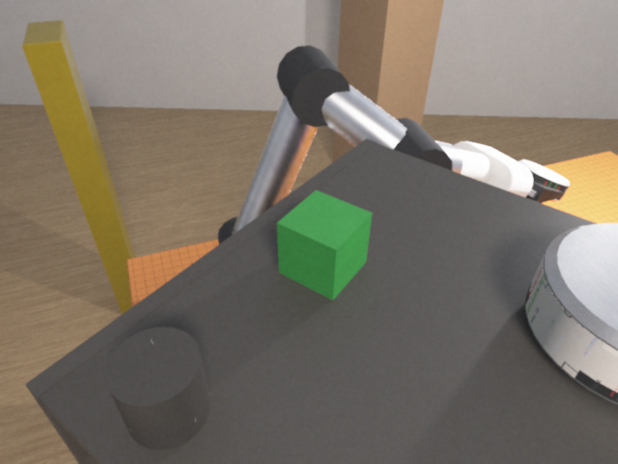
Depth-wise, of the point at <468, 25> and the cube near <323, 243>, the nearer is the cube near <323, 243>.
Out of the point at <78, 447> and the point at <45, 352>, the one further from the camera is the point at <45, 352>.
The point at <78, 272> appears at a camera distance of 7 feet.
